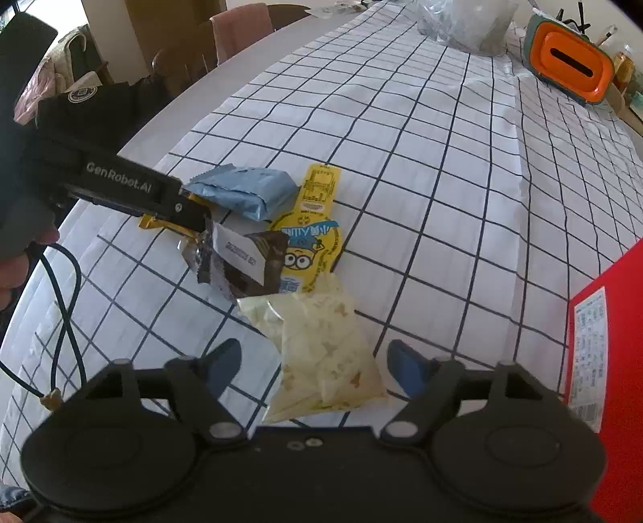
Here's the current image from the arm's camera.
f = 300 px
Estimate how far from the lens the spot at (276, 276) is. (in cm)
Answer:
18.2
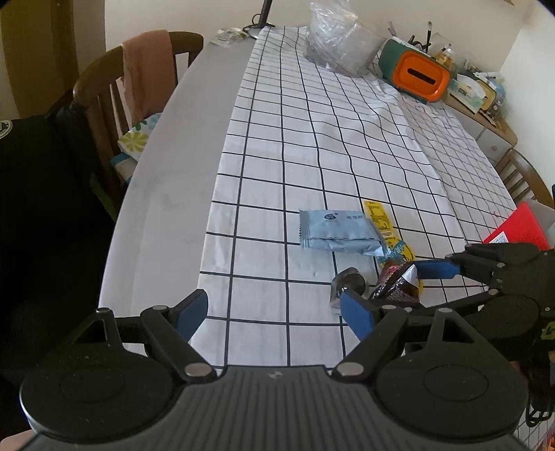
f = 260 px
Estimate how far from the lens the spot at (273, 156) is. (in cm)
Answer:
31.3
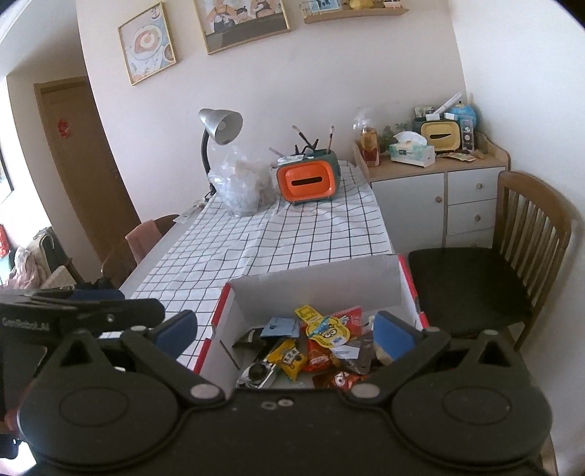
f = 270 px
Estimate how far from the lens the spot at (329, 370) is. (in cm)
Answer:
35.3
